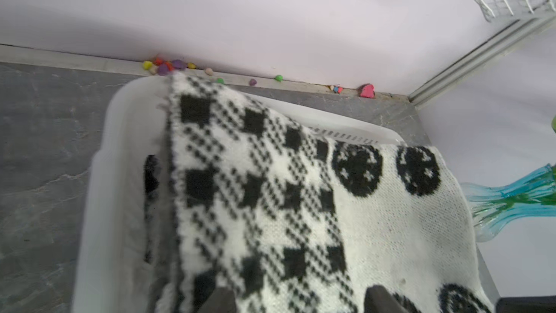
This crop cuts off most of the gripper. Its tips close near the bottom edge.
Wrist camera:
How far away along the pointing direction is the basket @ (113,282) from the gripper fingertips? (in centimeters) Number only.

2.9

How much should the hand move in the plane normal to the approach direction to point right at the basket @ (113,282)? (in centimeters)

left 9.6; down 2.8

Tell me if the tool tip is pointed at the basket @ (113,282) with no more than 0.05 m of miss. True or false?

false

